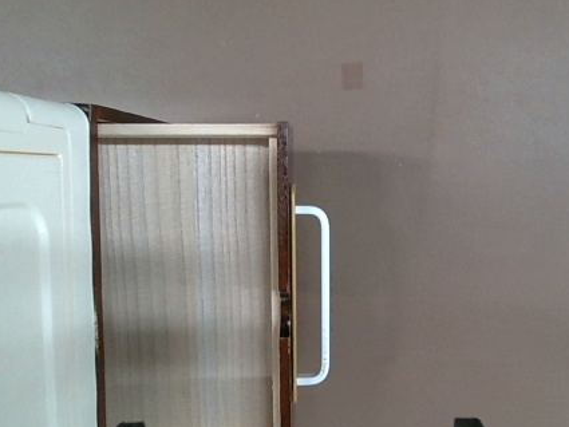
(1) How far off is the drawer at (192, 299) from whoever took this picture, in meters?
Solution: around 0.489 m
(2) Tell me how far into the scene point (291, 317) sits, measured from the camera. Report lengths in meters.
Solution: around 0.464 m
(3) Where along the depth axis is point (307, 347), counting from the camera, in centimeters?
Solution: around 63.2 cm
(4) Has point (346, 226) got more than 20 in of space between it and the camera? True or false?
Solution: true
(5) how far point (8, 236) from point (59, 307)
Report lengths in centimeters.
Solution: around 7.7 cm
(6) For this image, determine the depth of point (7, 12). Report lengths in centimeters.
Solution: around 62.9 cm
